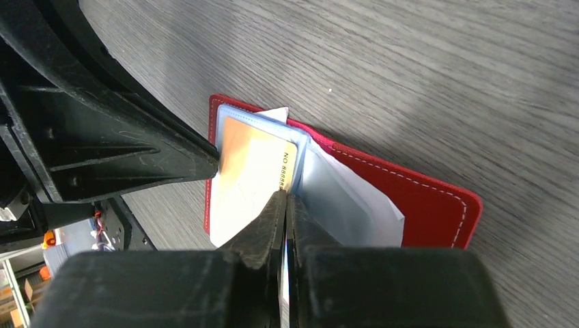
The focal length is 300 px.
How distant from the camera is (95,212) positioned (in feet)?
1.28

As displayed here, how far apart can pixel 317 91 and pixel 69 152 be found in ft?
0.40

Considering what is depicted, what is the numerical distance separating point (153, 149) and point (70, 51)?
5.6cm

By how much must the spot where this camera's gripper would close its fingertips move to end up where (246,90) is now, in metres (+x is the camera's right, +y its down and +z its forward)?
(-0.023, -0.059, 0.019)

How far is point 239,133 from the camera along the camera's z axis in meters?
0.17

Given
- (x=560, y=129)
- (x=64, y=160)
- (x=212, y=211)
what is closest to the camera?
(x=560, y=129)

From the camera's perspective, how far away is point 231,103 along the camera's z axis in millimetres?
173

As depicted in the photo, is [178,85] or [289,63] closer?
[289,63]

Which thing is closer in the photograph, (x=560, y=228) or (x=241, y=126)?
(x=560, y=228)

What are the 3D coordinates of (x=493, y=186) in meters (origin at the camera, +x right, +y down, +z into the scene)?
(0.068, 0.007, 0.099)

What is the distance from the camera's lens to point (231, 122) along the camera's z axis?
16.7 cm

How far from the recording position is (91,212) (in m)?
0.39

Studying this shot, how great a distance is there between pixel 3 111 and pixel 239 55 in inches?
4.20

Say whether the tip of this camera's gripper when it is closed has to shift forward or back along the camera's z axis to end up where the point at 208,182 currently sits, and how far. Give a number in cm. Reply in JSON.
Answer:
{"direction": "forward", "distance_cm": 5.0}

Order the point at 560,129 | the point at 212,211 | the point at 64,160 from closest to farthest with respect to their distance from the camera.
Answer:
the point at 560,129 < the point at 64,160 < the point at 212,211

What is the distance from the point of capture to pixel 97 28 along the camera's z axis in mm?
290

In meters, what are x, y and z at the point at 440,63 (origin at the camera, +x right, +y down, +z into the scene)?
(0.051, -0.035, 0.101)

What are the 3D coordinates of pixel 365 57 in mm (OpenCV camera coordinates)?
(30, -43, 118)

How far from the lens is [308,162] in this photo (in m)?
0.14

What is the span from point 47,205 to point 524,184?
1.448 feet

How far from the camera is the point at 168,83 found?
8.80 inches

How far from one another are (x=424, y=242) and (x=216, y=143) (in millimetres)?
127

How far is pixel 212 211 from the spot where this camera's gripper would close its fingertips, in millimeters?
68

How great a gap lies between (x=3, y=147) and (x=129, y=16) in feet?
0.52

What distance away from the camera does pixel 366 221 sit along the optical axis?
124mm

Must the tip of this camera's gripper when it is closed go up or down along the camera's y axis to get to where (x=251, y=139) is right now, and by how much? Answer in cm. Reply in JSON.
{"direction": "up", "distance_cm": 3.1}

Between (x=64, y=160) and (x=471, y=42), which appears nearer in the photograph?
(x=471, y=42)
